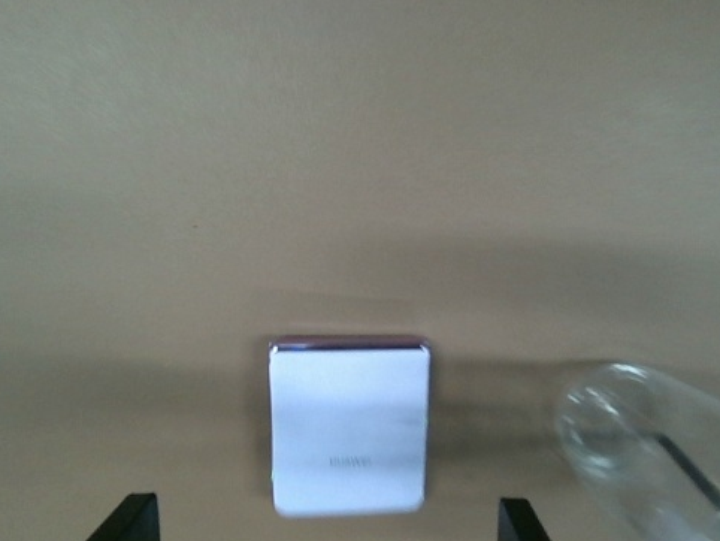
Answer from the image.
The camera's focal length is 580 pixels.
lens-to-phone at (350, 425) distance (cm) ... 27.2
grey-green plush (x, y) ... No grey-green plush in this image
